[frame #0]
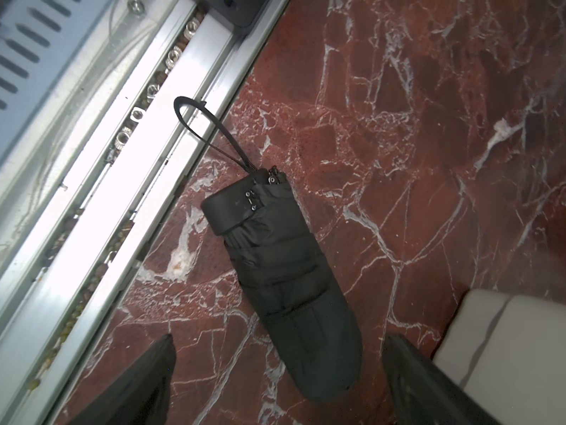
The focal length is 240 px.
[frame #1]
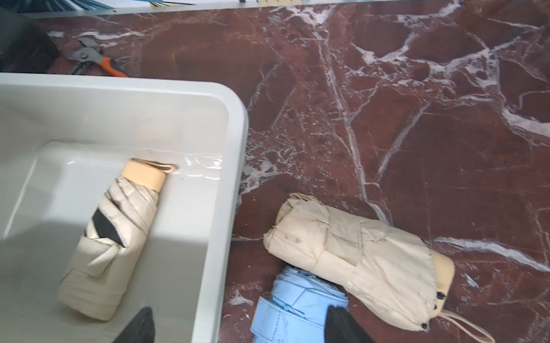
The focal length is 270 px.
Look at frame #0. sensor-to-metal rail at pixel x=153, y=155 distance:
17 centimetres
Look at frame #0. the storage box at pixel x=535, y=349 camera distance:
18 centimetres
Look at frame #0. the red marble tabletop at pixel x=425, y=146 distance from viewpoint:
23 centimetres
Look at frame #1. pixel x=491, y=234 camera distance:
31 centimetres
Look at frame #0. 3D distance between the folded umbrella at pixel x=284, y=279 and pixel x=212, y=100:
13 centimetres
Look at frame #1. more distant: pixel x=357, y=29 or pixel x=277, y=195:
pixel x=357, y=29
